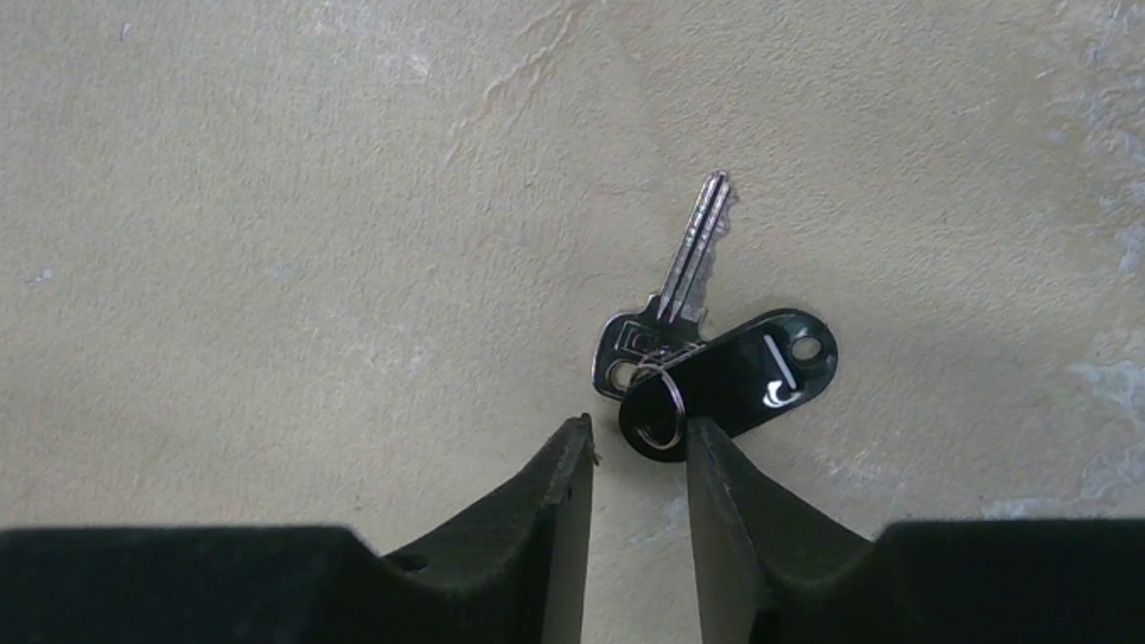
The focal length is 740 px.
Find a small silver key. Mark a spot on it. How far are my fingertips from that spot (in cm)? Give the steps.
Where the fingertips would meet: pixel (639, 418), depth ≈ 14.8 cm
Small silver key: pixel (653, 336), depth ≈ 15.5 cm
Ahead = object depth − fingertip depth = 15.5 − 14.8 = 0.7 cm
Right of the fingertips ≈ 0.3 cm
Down from the fingertips ≈ -1.6 cm
Total distance = √(ahead² + right² + down²) = √(0.7² + 0.3² + (-1.6)²) = 1.8 cm
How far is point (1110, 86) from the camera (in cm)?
14.0
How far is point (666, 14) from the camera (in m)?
0.141
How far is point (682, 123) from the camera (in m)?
0.145
